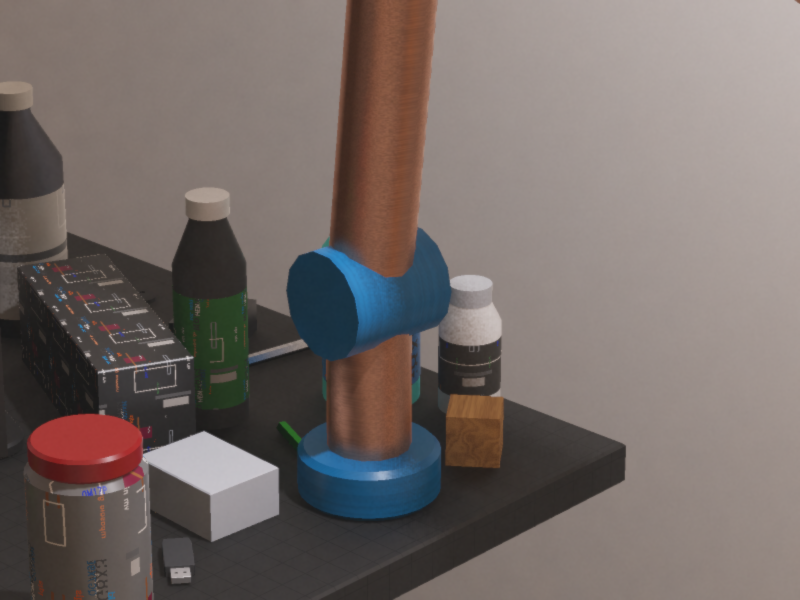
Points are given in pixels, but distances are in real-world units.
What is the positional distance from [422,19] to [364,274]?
16.9cm

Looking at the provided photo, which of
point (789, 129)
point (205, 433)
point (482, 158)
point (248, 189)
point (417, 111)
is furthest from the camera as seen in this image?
point (248, 189)

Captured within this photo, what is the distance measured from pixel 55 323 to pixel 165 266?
2.164 feet

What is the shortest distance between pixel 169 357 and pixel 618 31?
478mm

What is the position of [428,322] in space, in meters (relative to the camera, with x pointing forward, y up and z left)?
(1.692, -0.014, -0.018)

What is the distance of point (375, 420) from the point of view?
1.70 meters

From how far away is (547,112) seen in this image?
209.4 centimetres

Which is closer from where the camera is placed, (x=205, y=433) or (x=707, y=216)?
(x=205, y=433)

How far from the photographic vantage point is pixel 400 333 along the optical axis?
5.511ft

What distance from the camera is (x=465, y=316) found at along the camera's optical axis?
182.5cm

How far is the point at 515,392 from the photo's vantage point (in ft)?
7.24

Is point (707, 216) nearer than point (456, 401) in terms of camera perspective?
No

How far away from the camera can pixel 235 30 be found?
2322 millimetres

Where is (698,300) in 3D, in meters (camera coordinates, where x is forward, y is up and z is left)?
(2.040, 0.000, -0.229)

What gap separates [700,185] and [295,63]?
43.5 cm

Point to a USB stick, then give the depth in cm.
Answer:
[178,559], 164.0 cm

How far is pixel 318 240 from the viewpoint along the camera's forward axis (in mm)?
2324

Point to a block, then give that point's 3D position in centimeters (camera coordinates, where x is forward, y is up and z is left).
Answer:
[474, 431], at (176.8, -8.8, -5.0)

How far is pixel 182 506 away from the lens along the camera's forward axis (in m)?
1.69
